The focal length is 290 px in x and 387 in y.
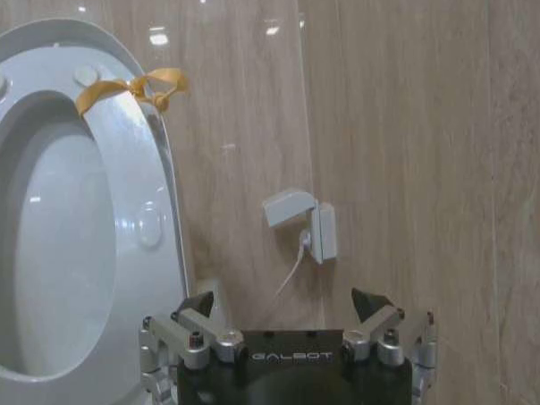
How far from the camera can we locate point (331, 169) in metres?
0.652

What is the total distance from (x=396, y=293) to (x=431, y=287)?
8.3 centimetres

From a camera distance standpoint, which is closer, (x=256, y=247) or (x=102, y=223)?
(x=102, y=223)

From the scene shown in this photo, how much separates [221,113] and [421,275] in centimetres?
58.3

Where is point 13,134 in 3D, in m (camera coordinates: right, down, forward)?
(-0.388, -0.077, 0.443)

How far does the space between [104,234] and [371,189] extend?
43.0 cm

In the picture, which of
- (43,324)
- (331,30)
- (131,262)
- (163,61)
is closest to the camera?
(131,262)

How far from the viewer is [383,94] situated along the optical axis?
1.364 ft

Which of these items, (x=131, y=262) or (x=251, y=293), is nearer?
(x=131, y=262)

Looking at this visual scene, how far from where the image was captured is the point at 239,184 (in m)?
0.795

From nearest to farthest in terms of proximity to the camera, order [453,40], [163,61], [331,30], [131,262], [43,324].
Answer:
1. [453,40]
2. [131,262]
3. [43,324]
4. [331,30]
5. [163,61]

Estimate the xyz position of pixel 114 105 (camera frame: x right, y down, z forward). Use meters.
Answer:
(-0.232, -0.108, 0.438)

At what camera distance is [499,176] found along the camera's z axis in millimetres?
243

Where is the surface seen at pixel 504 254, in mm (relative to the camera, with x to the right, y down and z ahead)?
(201, 33, 243)

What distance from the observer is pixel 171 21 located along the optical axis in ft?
2.466

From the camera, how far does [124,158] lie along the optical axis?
421mm

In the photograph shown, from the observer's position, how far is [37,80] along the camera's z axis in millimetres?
445

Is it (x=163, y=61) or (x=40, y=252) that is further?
(x=163, y=61)

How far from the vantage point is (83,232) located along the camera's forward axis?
1.503ft

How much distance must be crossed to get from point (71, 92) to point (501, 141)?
540mm

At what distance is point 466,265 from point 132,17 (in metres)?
0.809

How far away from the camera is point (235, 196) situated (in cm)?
79.7

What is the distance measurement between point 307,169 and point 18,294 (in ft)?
2.084
